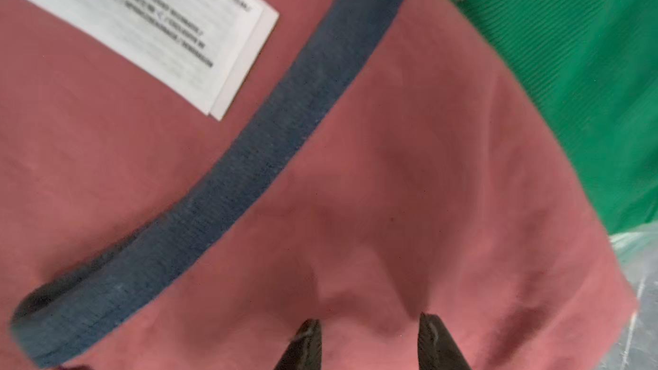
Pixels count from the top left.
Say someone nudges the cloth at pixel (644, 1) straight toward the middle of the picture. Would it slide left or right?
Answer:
Left.
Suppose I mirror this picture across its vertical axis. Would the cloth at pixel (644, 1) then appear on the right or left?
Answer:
Left.
